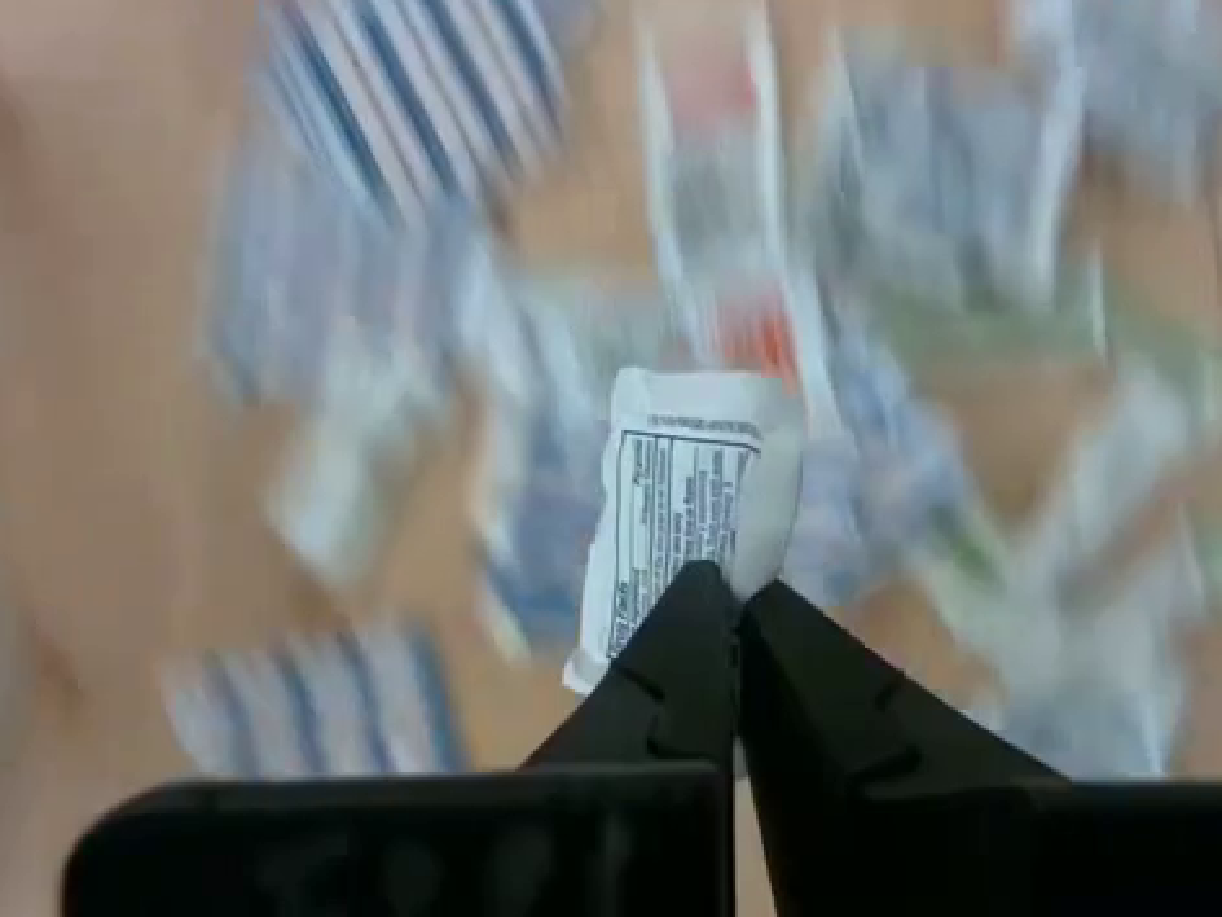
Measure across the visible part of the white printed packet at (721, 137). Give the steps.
Physical size ≈ 3.2 cm
Endpoints: (645, 143), (777, 134)
Apparent size = sqrt((777 - 645)^2 + (143 - 134)^2) = 132 px
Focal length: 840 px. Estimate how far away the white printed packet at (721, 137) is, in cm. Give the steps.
Depth = focal length * physical size / apparent size = 840 * 3.2 / 132 = 20.4 cm
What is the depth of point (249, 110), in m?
0.206
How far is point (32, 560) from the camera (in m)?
0.203
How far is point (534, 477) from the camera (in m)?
0.195
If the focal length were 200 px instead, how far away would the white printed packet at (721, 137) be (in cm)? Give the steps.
Depth = focal length * physical size / apparent size = 200 * 3.2 / 132 = 4.8 cm
